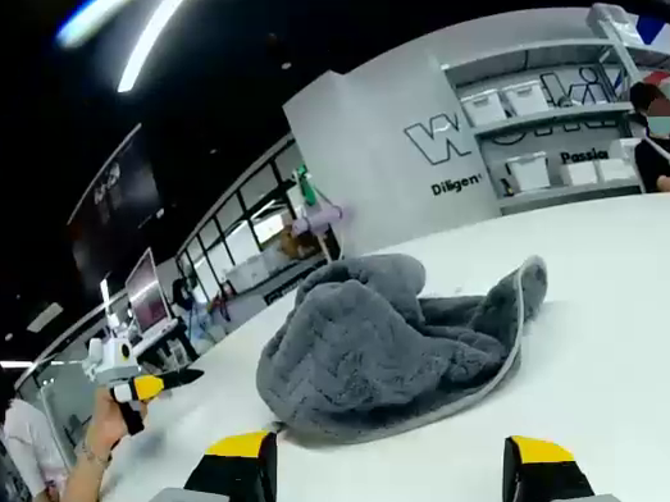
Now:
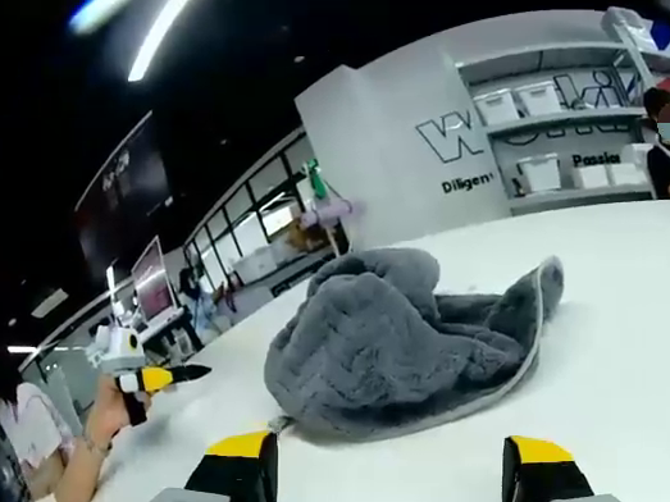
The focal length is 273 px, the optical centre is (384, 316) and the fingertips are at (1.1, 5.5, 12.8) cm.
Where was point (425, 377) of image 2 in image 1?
[408, 379]
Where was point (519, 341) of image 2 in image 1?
[501, 341]
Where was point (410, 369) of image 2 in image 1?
[394, 372]
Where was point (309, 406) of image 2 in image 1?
[299, 411]
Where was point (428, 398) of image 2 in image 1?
[412, 400]
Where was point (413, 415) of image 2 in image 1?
[398, 416]
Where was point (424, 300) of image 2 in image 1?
[408, 304]
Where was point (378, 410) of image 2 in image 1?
[365, 413]
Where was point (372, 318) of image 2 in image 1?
[354, 324]
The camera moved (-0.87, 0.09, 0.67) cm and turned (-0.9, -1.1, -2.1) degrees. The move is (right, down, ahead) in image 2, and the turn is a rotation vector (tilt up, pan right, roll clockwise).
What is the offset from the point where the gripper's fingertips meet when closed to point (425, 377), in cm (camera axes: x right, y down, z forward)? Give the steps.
In image 1: (408, 379)
Lens distortion: small
Corrected for the turn = (408, 379) rotated by (0.9, 1.1, 2.1) degrees = (411, 376)
Parallax in x = 411 - 425 = -14 px
Pixels from centre = 411 - 384 = 27 px
Depth = (focal length * move right - pixels from centre * move ahead) / parallax = (273 * (-0.87) - 27 * 0.67) / (-14) = (-237.51 - 18.09) / (-14) = -255.6 / (-14) = 18.3 cm
Right of the camera = (x - centre x) * depth / focal length = (425 - 384) * 18.3 / 273 = 2.7 cm
Down from the camera = (y - centre y) * depth / focal length = (377 - 316) * 18.3 / 273 = 4.1 cm
From the fingertips = (right, down, depth) - fingertips = (2.7, 4.1, 18.3) - (1.1, 5.5, 12.8) = (1.6, -1.4, 5.5) cm
If I closed now, would that point be between the fingertips? no
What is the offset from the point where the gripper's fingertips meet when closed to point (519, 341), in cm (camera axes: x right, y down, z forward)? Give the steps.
In image 1: (501, 341)
Lens distortion: too large to triangulate
Estimated depth ~ 19.1 cm
Right of the camera ~ 10.3 cm
Down from the camera ~ 1.9 cm
From the fingertips = (right, down, depth) - fingertips = (10.3, 1.9, 19.1) - (1.1, 5.5, 12.8) = (9.2, -3.6, 6.3) cm
If I closed now, would that point be between the fingertips? no
